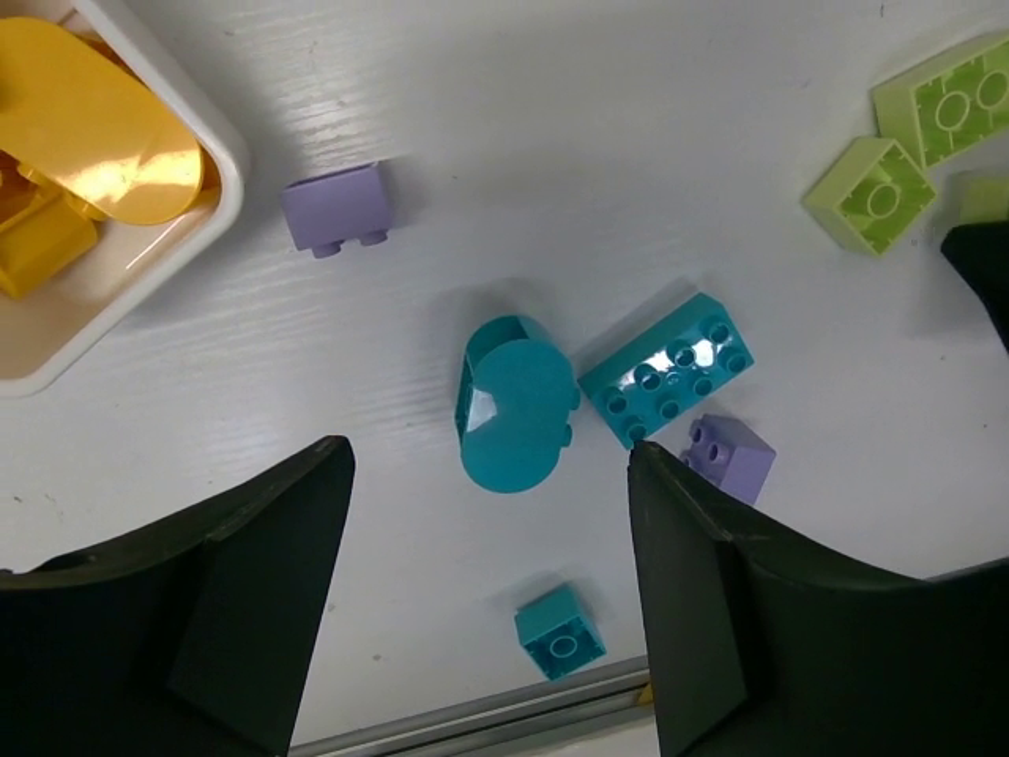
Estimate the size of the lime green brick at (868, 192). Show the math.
Actual size ≈ 3.7 cm
Edge pixels: (838, 162), (906, 230)
Size in pixels = √((906 − 838)² + (230 − 162)²) = 96 px
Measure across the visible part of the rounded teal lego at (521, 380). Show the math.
Actual size ≈ 6.8 cm
Edge pixels: (505, 492), (530, 318)
Size in pixels = √((530 − 505)² + (492 − 318)²) = 176 px
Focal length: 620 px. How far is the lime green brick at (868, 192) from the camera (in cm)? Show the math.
Depth = focal length × actual size / size in pixels = 620 × 3.7 / 96 = 23.9 cm
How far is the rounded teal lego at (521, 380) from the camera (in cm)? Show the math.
Depth = focal length × actual size / size in pixels = 620 × 6.8 / 176 = 24.0 cm
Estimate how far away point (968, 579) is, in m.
0.039
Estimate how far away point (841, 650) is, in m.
0.050
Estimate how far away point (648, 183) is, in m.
0.235
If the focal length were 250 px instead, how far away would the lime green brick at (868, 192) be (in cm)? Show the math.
Depth = focal length × actual size / size in pixels = 250 × 3.7 / 96 = 9.6 cm
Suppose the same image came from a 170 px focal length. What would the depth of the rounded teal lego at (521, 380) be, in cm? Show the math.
Depth = focal length × actual size / size in pixels = 170 × 6.8 / 176 = 6.6 cm
